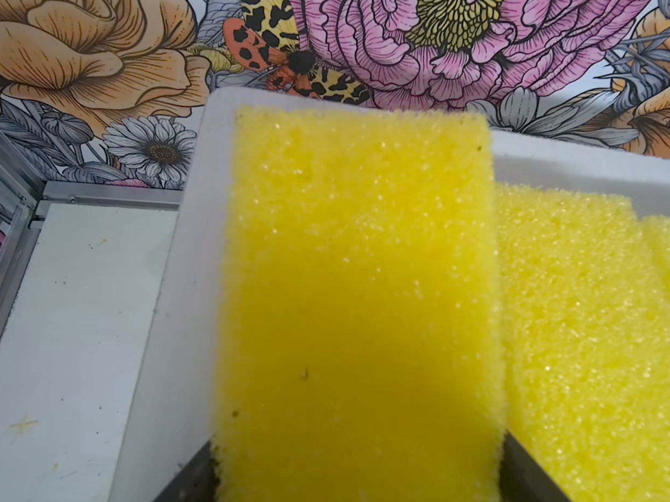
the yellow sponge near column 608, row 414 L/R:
Right.
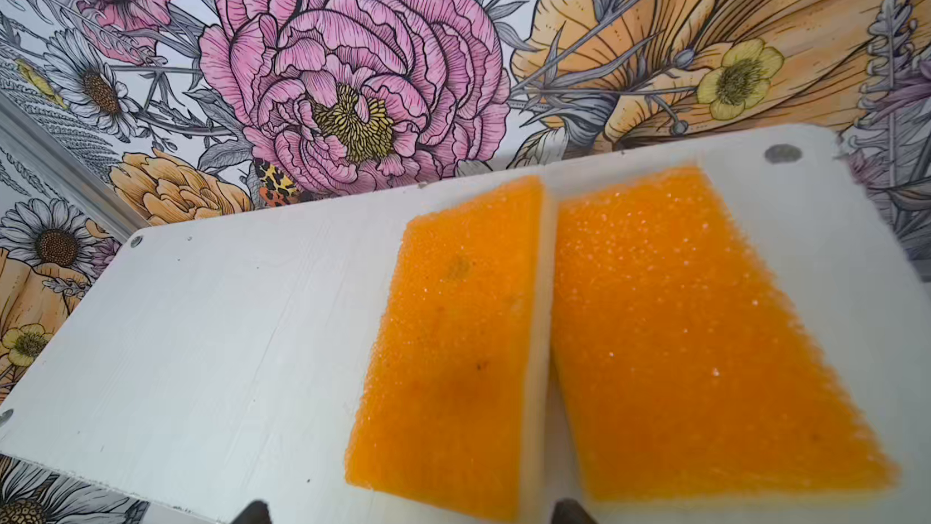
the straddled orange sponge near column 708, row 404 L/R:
Right.
